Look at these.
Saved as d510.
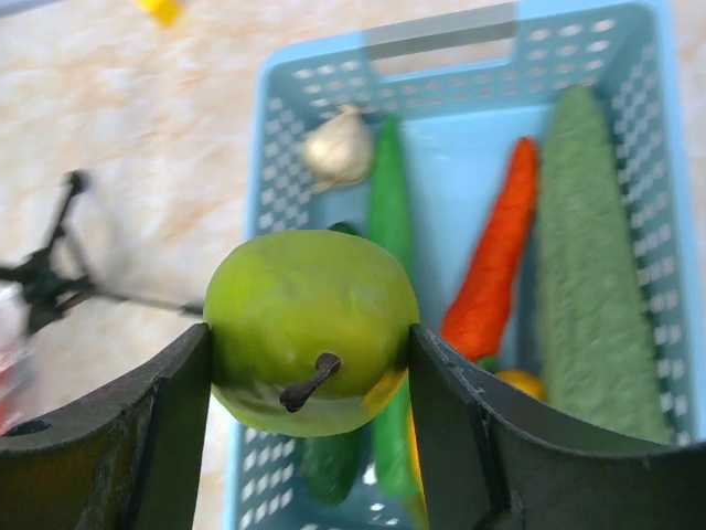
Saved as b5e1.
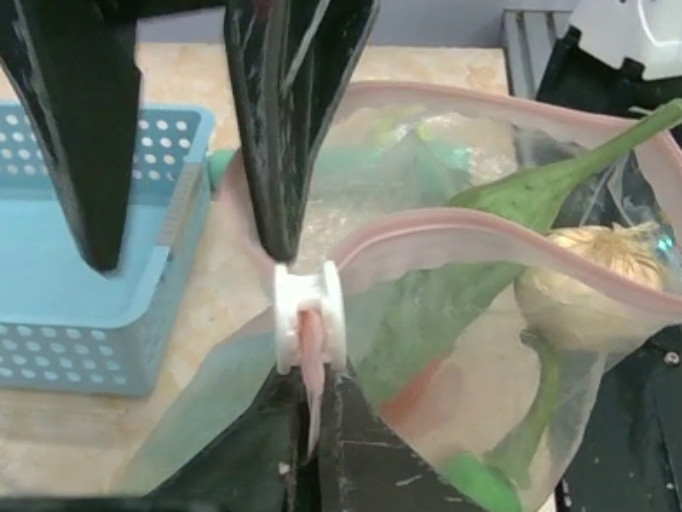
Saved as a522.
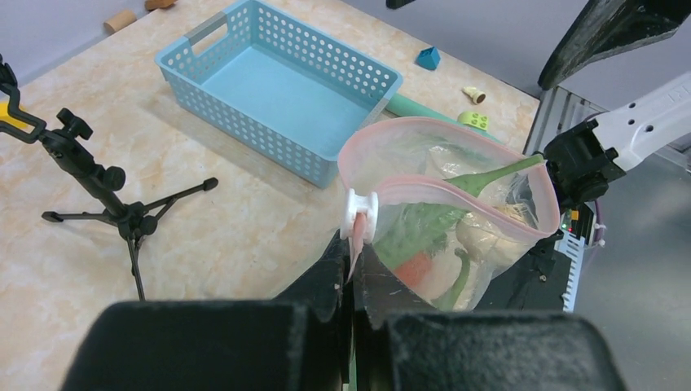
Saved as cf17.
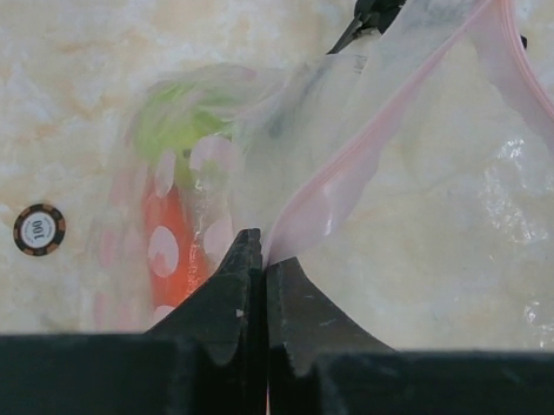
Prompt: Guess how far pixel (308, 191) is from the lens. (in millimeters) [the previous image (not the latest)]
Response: 505mm.

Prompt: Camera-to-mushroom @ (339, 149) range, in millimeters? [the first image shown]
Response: 302mm.

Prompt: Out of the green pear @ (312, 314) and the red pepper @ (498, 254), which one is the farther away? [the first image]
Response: The red pepper.

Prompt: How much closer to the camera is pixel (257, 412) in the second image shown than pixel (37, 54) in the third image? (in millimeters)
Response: 428mm.

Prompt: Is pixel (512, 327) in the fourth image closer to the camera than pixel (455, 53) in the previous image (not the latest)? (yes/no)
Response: Yes.

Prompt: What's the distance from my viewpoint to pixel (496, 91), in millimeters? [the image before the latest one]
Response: 691mm.

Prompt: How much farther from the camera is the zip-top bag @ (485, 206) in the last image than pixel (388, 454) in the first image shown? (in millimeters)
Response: 102mm.

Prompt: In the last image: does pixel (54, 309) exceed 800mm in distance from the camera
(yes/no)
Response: No.

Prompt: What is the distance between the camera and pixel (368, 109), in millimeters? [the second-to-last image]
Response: 602mm.

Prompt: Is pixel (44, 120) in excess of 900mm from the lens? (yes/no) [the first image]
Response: No.

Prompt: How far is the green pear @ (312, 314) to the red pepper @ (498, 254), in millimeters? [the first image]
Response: 178mm.

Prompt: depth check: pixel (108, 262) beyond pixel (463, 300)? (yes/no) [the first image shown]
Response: Yes.

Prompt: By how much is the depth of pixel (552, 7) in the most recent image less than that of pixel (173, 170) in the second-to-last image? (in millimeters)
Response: 93mm.

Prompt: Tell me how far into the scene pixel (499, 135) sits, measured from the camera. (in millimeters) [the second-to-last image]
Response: 630mm.

